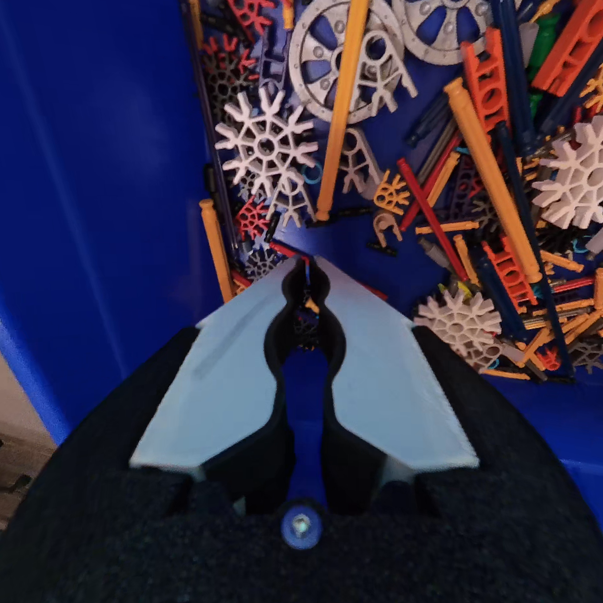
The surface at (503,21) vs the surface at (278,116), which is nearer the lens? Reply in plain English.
Between the surface at (278,116) and the surface at (503,21), the nearer to the camera turns out to be the surface at (503,21).
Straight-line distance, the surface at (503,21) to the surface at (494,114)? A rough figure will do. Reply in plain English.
Straight-line distance, the surface at (503,21) to the surface at (494,114): 3 cm.
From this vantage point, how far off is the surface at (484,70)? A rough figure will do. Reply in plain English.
From the viewpoint of this photo, the surface at (484,70) is 11 cm away.
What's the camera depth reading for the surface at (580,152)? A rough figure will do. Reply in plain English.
Seen from the camera, the surface at (580,152) lies at a depth of 12 cm.
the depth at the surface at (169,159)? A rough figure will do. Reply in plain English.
In camera coordinates, the surface at (169,159) has a depth of 13 cm.
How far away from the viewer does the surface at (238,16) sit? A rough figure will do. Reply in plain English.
The z-distance from the camera to the surface at (238,16) is 12 cm.
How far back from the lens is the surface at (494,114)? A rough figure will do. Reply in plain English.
Seen from the camera, the surface at (494,114) lies at a depth of 12 cm.
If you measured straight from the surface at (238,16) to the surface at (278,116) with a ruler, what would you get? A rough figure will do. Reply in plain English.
The distance of the surface at (238,16) from the surface at (278,116) is about 3 cm.
